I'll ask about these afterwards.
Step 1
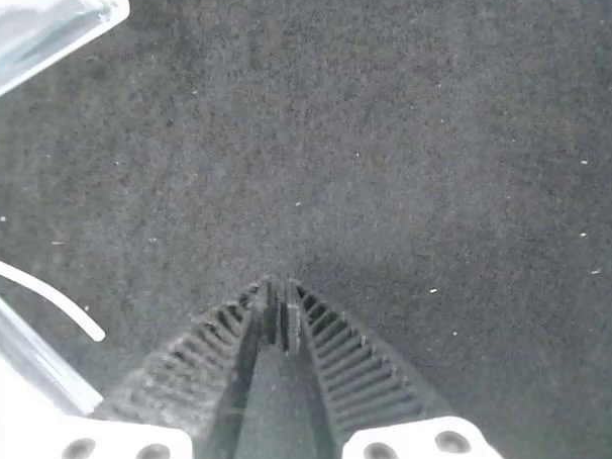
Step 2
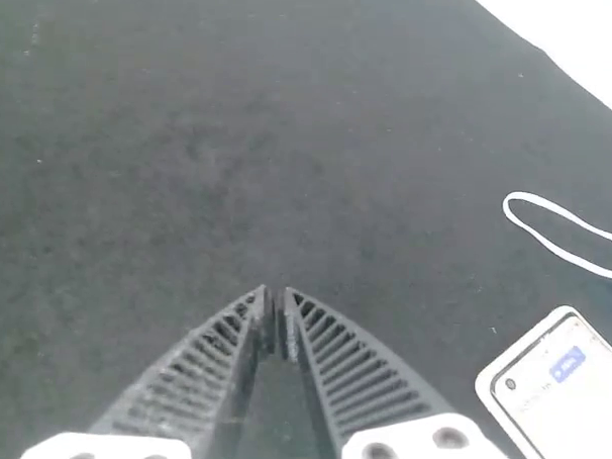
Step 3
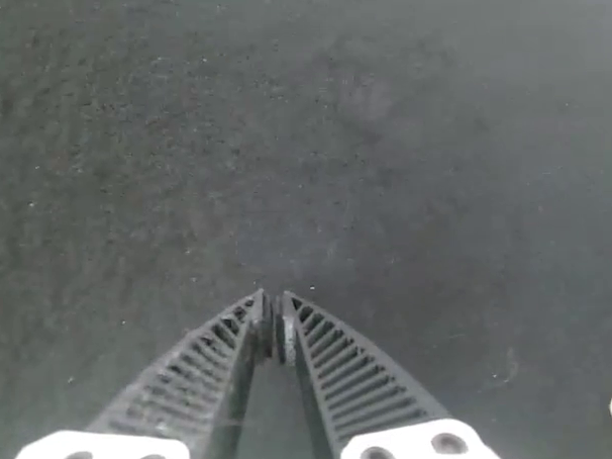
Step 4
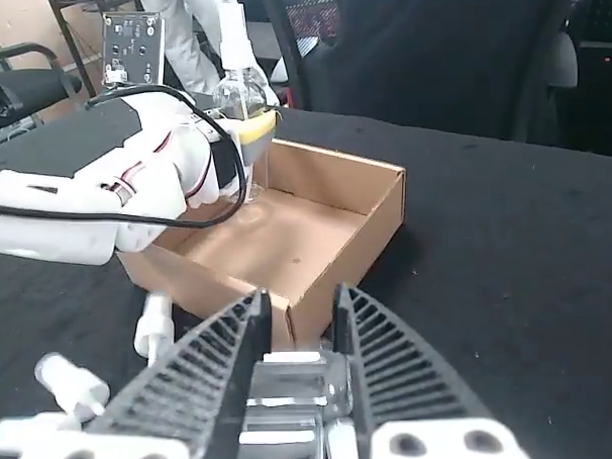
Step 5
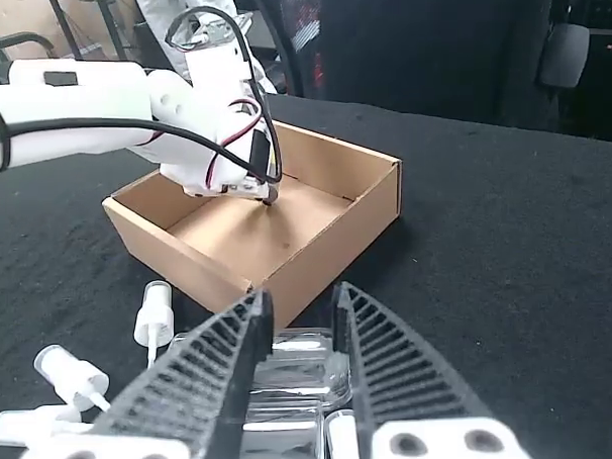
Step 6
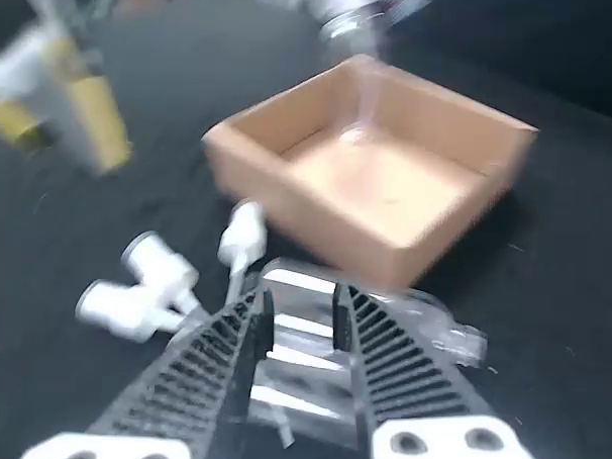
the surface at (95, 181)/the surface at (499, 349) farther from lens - the surface at (95, 181)
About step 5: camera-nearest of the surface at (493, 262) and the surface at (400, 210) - the surface at (493, 262)
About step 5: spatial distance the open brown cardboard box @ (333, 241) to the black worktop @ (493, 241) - 0.12 m
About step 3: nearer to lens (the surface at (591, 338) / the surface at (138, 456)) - the surface at (138, 456)
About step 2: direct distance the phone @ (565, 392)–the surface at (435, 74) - 0.21 m
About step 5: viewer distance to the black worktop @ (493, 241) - 0.32 m
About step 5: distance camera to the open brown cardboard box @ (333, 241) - 0.30 m
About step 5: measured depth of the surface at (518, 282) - 0.29 m
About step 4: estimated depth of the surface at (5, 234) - 0.21 m
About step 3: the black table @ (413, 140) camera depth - 0.21 m
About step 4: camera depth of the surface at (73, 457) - 0.07 m
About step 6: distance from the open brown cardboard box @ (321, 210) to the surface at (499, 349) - 0.12 m
